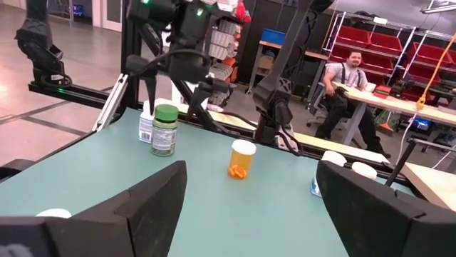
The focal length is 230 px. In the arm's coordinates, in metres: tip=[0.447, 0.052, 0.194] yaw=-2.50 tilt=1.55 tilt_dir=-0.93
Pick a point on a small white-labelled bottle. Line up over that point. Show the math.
Small white-labelled bottle: pixel (146, 123)
Going straight down, the gripper lands: below the image
Error right in the image ≈ -0.158 m
Error up in the image ≈ 0.349 m
Image right, in the arm's axes = (cos(yaw), sin(yaw)) = (cos(-2.50), sin(-2.50)) = (-0.801, -0.598)
Image up, in the arm's axes = (-sin(yaw), cos(yaw)) = (0.598, -0.801)
Move = error right × image right + error up × image up = -0.158 × (-0.801, -0.598) + 0.349 × (0.598, -0.801) = (0.335, -0.185) m
Target = tip + move = (0.447, 0.052) + (0.335, -0.185) = (0.782, -0.133) m
Distance to move = √(0.335² + (-0.185)²) = 0.383 m
Already lined up (within 0.02 m)? 0.383 ≥ 0.02, so no
